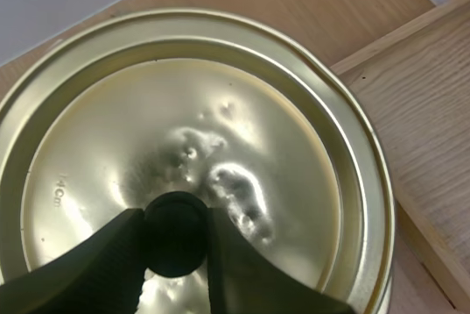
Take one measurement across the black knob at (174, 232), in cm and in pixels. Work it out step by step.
Actual size ≈ 3.0 cm
Endpoints: (172, 277), (176, 191)
Size in pixels = √((176 - 172)² + (277 - 191)²) = 86 px
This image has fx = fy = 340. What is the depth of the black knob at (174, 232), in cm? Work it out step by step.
Depth = focal length · actual size / size in pixels = 340 · 3.0 / 86 = 11.9 cm
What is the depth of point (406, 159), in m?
0.217
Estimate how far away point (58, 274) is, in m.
0.074
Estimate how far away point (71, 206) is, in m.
0.144
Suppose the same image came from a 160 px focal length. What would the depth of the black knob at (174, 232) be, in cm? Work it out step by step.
Depth = focal length · actual size / size in pixels = 160 · 3.0 / 86 = 5.6 cm
